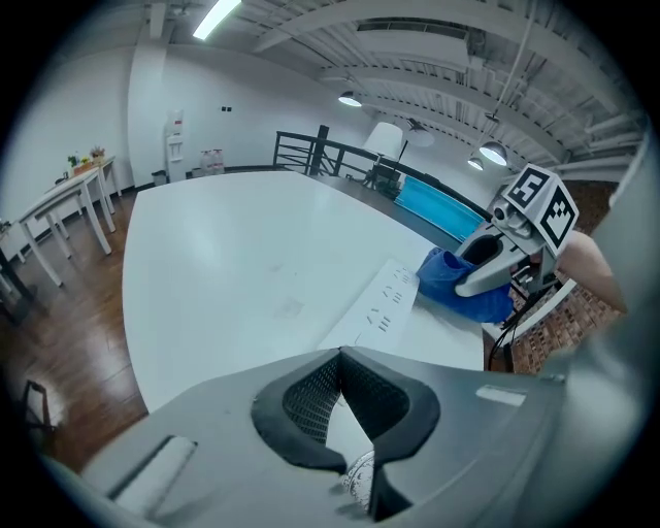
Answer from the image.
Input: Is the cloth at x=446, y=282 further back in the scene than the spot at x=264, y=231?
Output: no
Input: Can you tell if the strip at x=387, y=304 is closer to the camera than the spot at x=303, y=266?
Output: yes
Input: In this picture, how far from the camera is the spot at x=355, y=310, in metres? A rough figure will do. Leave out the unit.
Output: 0.16
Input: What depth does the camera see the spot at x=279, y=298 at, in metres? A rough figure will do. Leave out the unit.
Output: 0.16
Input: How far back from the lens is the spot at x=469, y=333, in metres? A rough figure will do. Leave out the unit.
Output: 0.18
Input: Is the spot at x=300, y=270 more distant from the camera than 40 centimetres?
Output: no
